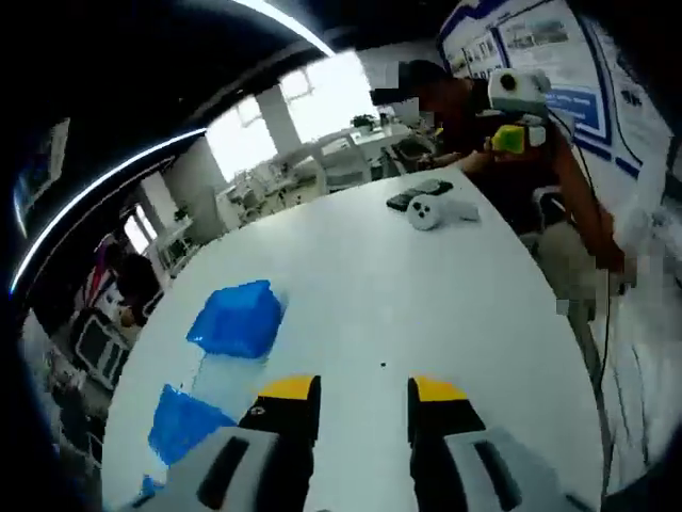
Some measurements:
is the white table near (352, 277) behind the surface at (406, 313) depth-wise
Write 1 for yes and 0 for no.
1
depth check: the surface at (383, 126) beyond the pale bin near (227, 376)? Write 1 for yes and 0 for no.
1
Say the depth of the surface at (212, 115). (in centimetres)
315.3
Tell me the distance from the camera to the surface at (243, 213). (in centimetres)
371.6
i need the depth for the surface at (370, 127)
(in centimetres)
258.6
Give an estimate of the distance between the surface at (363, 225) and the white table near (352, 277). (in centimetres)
17.2
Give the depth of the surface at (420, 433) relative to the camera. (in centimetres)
6.2
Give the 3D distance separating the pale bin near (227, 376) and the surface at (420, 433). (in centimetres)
34.5
